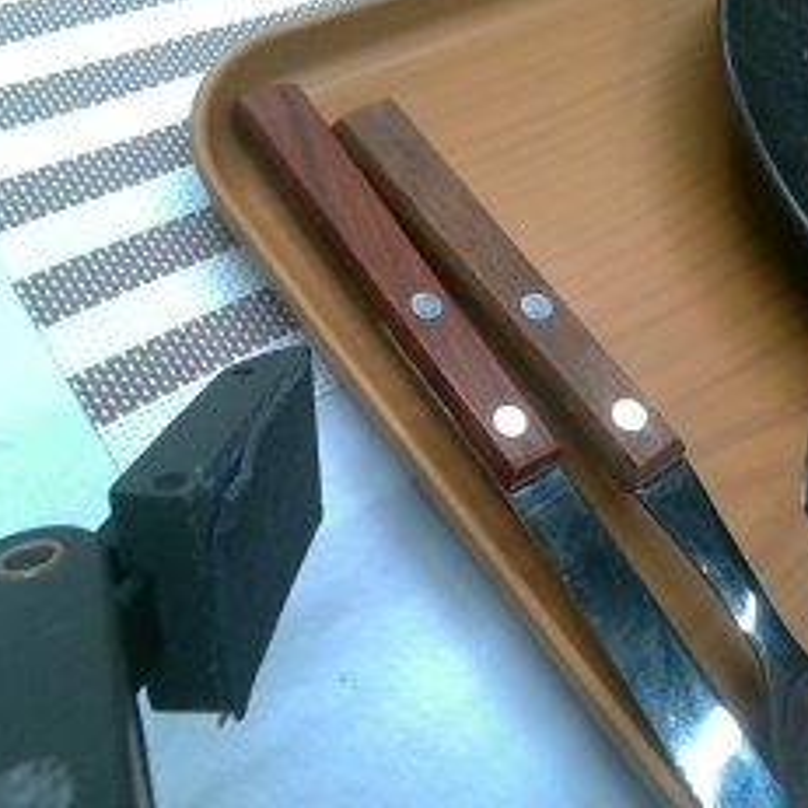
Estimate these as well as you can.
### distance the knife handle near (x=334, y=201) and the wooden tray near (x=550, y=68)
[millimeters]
The distance is about 79 millimeters.

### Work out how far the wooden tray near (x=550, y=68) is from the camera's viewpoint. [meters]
The depth is 0.195 meters.

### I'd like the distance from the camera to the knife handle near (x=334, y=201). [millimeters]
It's roughly 150 millimeters from the lens.

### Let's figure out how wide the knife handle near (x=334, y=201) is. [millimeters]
13 millimeters

